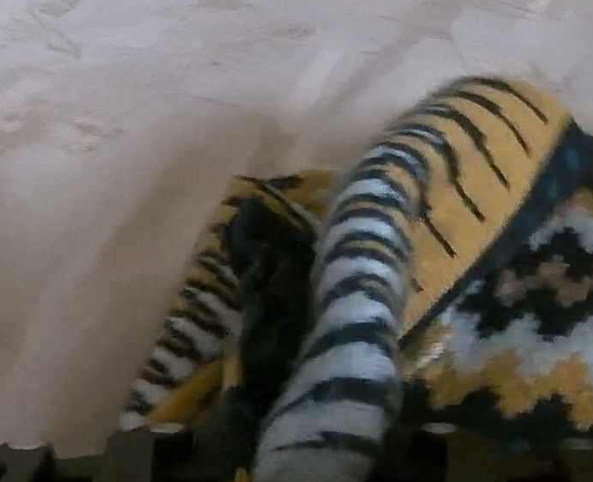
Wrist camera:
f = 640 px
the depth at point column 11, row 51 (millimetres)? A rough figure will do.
Estimated at 367 millimeters.

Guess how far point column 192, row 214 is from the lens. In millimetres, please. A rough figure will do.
The depth is 243 millimeters.

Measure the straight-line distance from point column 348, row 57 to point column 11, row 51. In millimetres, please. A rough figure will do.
approx 215 millimeters

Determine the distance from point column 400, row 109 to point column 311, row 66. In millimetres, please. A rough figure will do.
approx 59 millimeters

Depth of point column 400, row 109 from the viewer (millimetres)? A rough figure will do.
Point column 400, row 109 sits about 279 millimeters away.

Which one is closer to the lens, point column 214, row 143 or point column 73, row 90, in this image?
It's point column 214, row 143.

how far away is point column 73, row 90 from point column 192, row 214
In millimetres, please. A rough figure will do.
Close to 131 millimeters.

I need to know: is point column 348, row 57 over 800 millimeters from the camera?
nope

